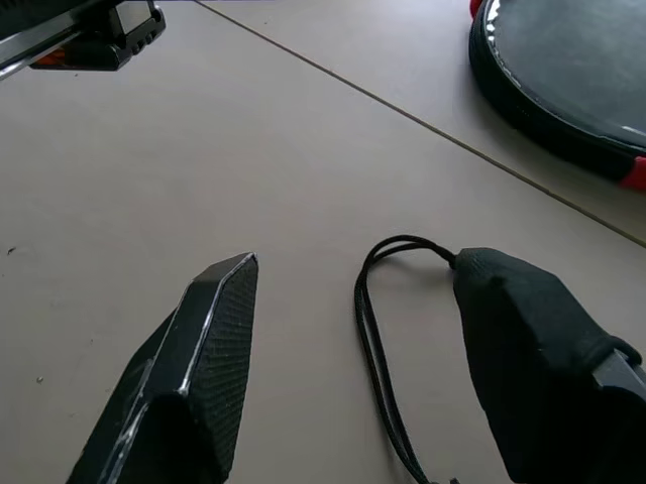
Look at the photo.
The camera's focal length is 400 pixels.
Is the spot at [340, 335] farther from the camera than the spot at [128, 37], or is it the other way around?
spot at [340, 335]
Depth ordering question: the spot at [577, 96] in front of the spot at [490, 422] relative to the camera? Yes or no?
no
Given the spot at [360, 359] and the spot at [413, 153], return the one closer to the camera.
spot at [360, 359]
